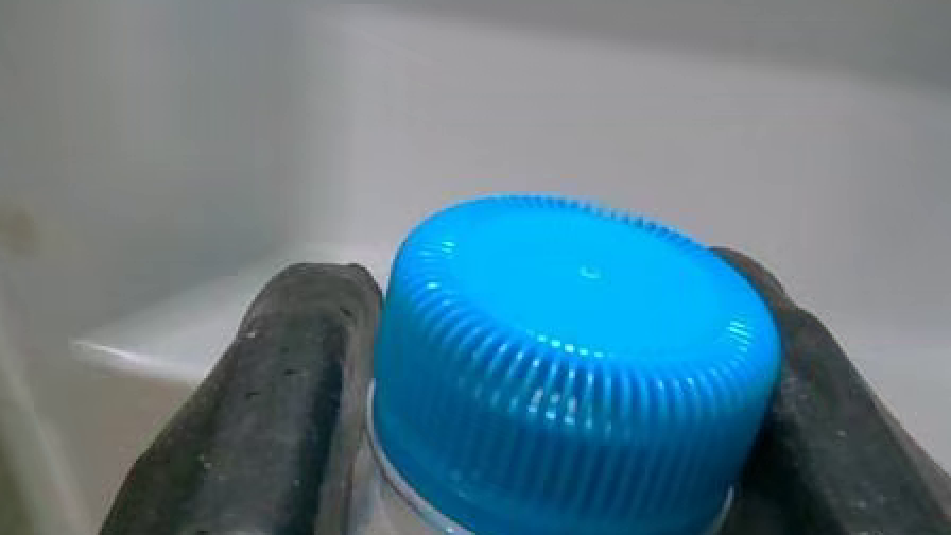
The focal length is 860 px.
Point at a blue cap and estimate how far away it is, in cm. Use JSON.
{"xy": [576, 359], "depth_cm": 6.0}
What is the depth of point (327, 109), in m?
0.282
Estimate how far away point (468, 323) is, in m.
0.063
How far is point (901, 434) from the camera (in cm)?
6.7
